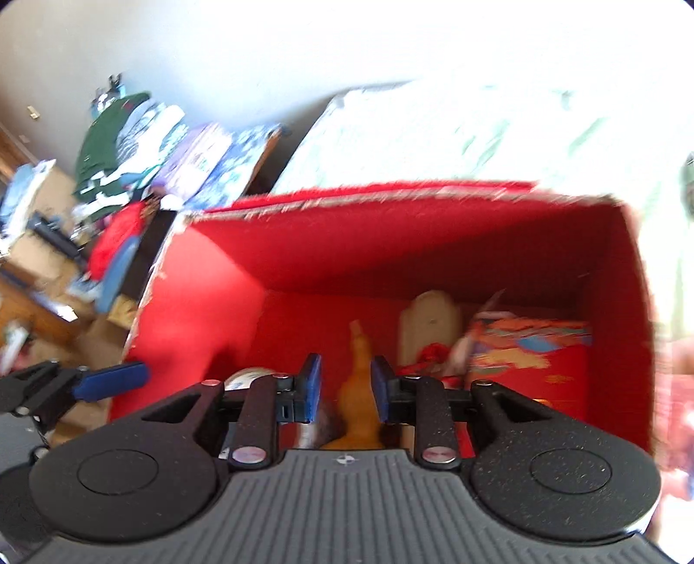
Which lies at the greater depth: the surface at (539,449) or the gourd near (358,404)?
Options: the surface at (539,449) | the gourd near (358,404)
the gourd near (358,404)
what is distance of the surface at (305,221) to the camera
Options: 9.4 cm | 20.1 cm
20.1 cm
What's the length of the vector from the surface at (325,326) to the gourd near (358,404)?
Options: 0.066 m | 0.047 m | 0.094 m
0.094 m
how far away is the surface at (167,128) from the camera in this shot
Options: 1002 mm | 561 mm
561 mm
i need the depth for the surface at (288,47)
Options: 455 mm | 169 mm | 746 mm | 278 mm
455 mm
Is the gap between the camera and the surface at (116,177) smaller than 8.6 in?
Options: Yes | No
No
